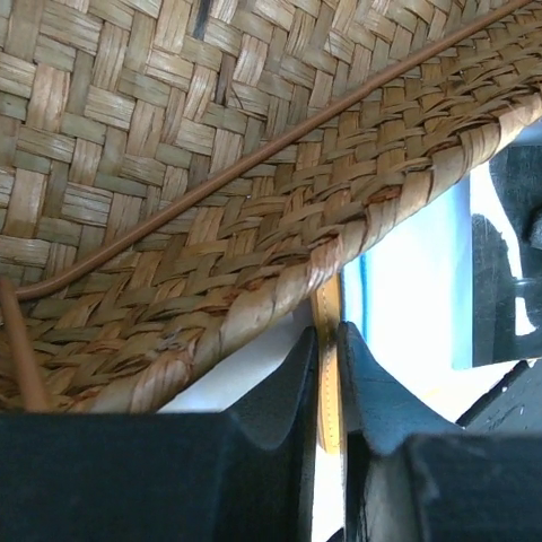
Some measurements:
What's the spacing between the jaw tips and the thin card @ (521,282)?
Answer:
8.5 cm
